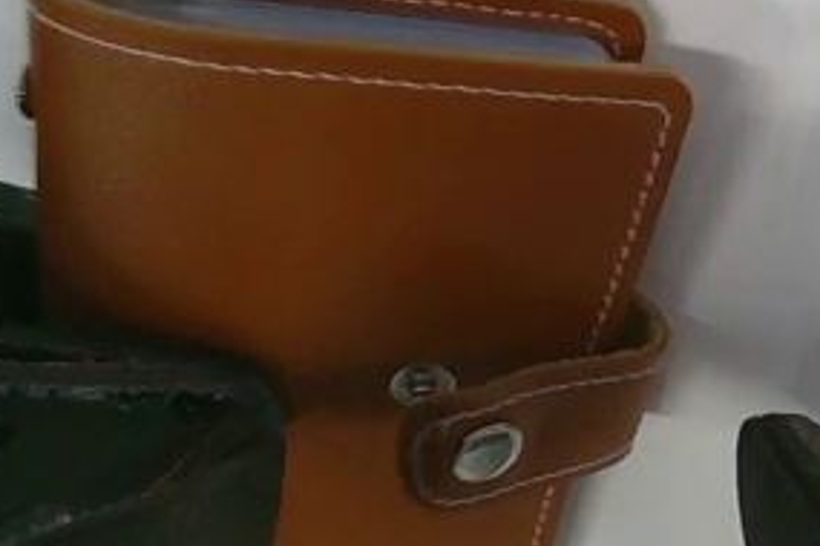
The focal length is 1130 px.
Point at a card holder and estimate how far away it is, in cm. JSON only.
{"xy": [369, 179], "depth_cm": 13.0}
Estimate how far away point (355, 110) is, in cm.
12.5
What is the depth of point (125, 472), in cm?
11.2
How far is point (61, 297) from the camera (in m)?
0.14
